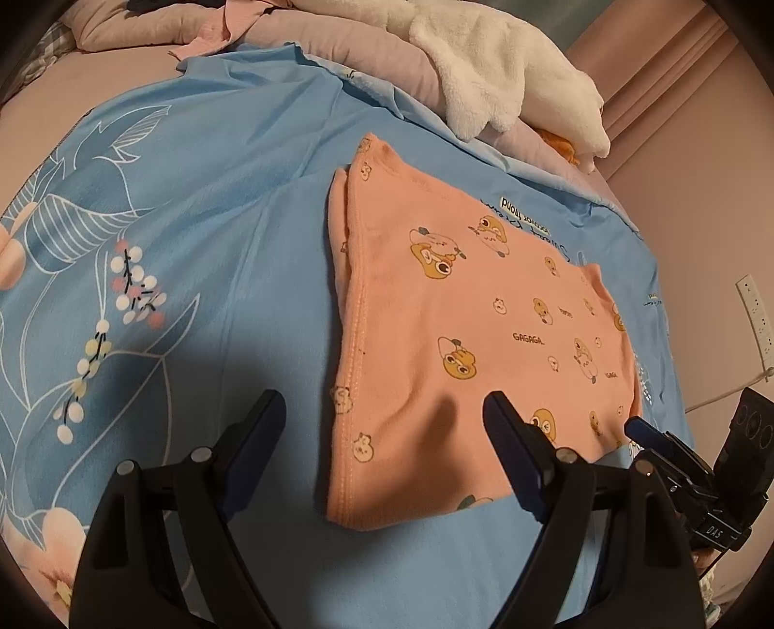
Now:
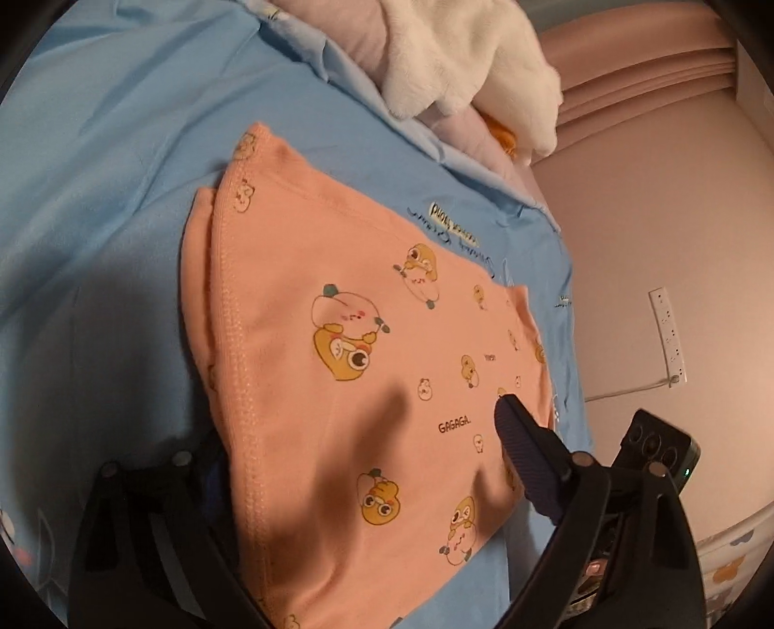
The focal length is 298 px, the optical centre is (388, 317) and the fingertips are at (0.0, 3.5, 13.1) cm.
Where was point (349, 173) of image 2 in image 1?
[428, 168]
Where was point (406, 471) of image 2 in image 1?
[482, 350]
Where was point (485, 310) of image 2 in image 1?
[557, 276]
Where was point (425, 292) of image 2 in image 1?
[497, 246]
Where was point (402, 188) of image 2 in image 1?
[474, 186]
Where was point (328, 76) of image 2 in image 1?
[403, 115]
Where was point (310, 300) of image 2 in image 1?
[408, 229]
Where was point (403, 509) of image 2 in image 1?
[478, 374]
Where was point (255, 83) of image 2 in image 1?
[355, 119]
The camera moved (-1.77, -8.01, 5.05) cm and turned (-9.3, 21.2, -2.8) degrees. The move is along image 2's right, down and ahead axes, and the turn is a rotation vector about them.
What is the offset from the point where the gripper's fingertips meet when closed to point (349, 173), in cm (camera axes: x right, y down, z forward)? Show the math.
Match in image 1: (428, 168)
Lens distortion: too large to triangulate
Depth by eye ≈ 17.8 cm
Right of the camera ≈ -2.5 cm
Down from the camera ≈ -9.4 cm
From the fingertips = (right, down, depth) - fingertips = (-2.5, -9.4, 17.8) - (0.0, 3.5, 13.1) = (-2.5, -12.9, 4.7) cm
Between the fingers? no
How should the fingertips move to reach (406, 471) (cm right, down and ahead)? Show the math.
Match in image 1: (482, 350)
Lens distortion: too large to triangulate
Depth by eye ≈ 12.6 cm
Right of the camera ≈ 0.9 cm
Down from the camera ≈ 7.2 cm
From the fingertips = (right, down, depth) - fingertips = (0.9, 7.2, 12.6) - (0.0, 3.5, 13.1) = (0.9, 3.7, -0.5) cm
Between the fingers? no
